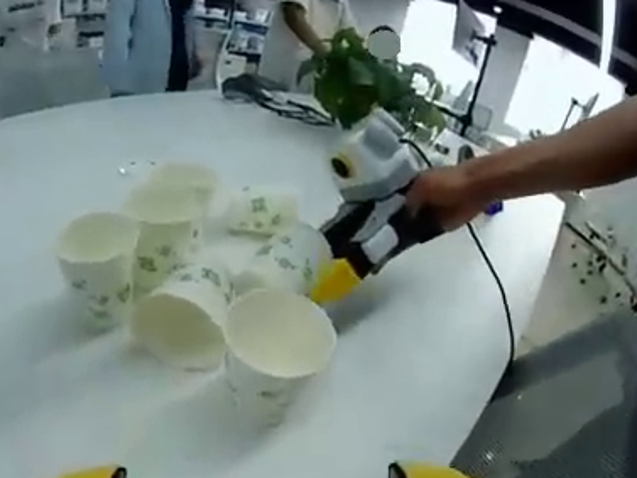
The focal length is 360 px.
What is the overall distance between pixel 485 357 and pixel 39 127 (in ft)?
3.287

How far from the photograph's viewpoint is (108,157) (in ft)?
1.825

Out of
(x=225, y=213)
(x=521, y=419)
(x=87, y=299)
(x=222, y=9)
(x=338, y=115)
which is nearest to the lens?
(x=87, y=299)

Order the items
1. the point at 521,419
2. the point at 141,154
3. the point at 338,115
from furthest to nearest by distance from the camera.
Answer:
the point at 338,115, the point at 141,154, the point at 521,419

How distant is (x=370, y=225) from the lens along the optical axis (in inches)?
13.23

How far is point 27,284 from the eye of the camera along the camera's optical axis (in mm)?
274

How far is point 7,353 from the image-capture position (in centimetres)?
20.5

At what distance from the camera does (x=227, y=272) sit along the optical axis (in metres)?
0.299

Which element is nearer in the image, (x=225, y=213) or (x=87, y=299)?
(x=87, y=299)

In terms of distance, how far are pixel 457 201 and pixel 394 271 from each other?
15.5 centimetres

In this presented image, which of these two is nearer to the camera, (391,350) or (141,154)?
(391,350)

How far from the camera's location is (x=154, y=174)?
350 millimetres

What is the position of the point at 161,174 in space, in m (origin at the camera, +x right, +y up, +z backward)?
(-0.164, 0.074, -0.352)

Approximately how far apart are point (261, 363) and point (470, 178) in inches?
11.19

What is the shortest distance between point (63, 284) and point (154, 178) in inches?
5.79

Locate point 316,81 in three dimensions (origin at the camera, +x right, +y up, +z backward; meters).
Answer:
(0.010, 0.426, -0.901)

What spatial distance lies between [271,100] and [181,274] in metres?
1.055

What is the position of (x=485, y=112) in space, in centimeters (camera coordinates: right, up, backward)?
(215.3, 166.1, -398.7)

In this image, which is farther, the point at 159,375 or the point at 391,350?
the point at 391,350

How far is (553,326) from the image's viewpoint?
1993 mm

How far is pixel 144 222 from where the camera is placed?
10.51 inches

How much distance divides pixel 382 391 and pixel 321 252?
0.141 m

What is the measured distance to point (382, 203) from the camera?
13.68 inches
